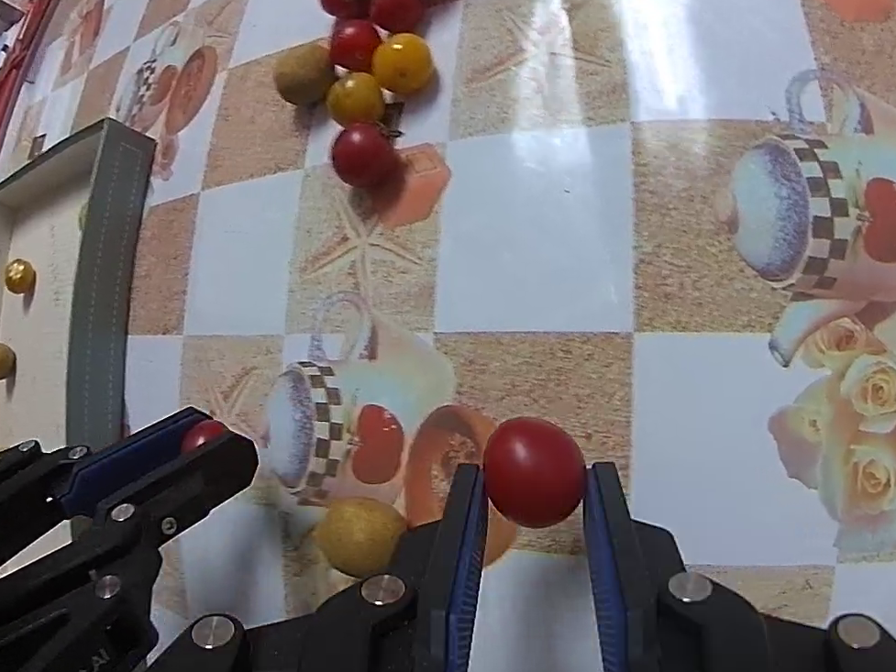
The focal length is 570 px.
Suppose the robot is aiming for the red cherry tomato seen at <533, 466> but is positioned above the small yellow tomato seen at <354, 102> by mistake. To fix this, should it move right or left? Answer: Right
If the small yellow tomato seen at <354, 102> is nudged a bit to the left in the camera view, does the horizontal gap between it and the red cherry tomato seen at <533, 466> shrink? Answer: No
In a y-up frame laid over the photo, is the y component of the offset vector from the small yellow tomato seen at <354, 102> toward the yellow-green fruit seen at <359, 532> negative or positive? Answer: Negative
